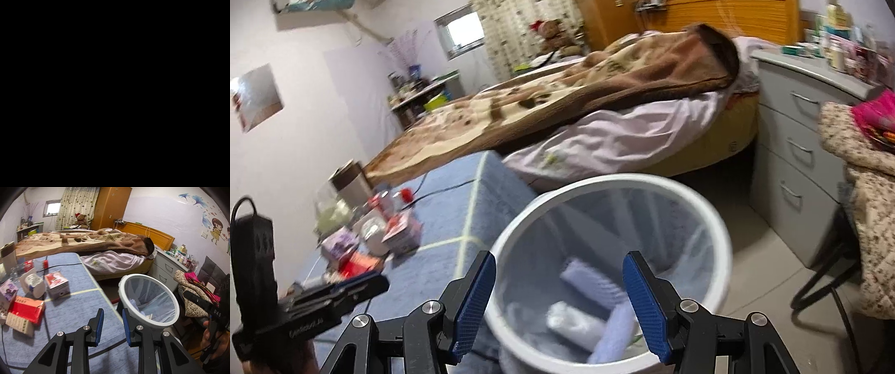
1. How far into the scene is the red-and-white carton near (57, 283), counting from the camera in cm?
17.6
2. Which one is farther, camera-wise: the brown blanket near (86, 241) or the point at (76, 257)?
brown blanket near (86, 241)
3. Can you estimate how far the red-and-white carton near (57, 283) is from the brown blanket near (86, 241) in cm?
76.9
